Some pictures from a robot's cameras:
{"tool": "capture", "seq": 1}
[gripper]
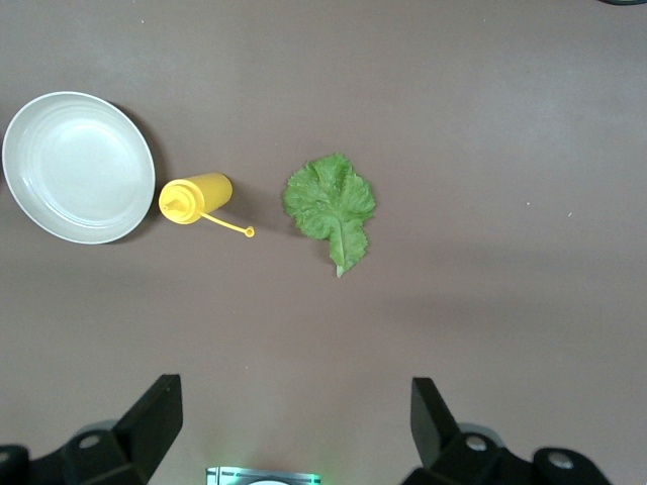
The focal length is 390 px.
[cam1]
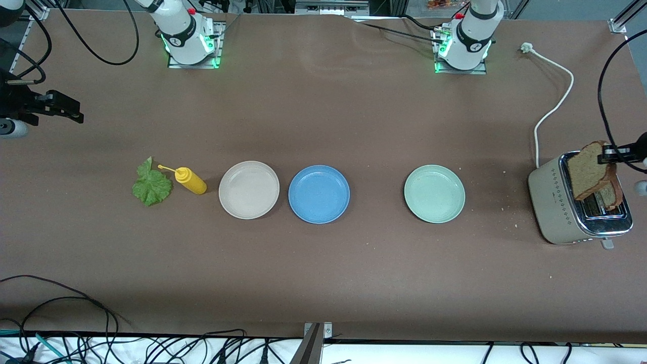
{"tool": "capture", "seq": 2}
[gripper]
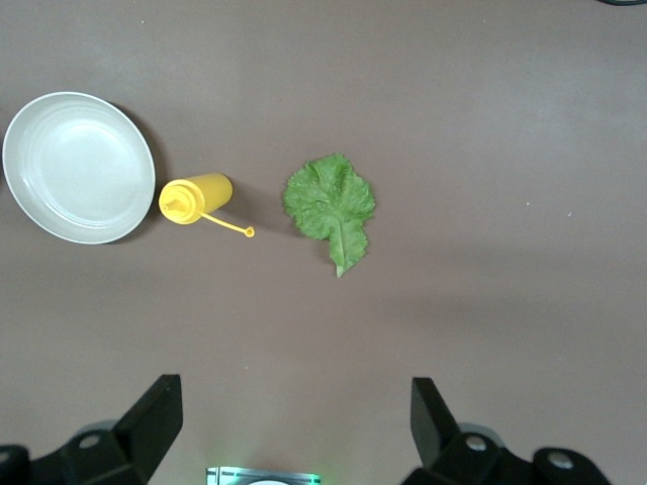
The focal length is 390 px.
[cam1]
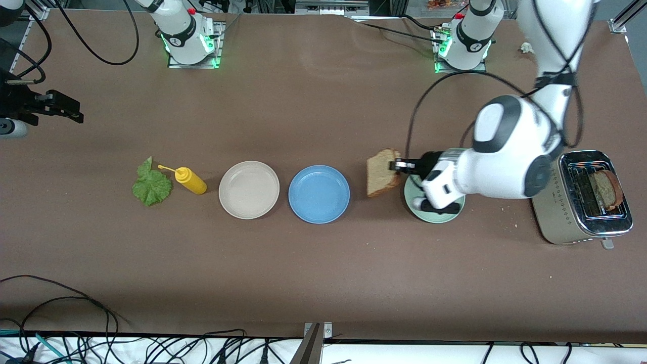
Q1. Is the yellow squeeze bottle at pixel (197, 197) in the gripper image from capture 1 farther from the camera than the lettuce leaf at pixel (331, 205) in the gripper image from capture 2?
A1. No.

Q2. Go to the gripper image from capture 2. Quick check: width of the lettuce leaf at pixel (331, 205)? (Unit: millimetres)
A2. 141 millimeters.

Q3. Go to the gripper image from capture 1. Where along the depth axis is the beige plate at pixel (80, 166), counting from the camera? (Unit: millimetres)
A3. 531 millimeters.

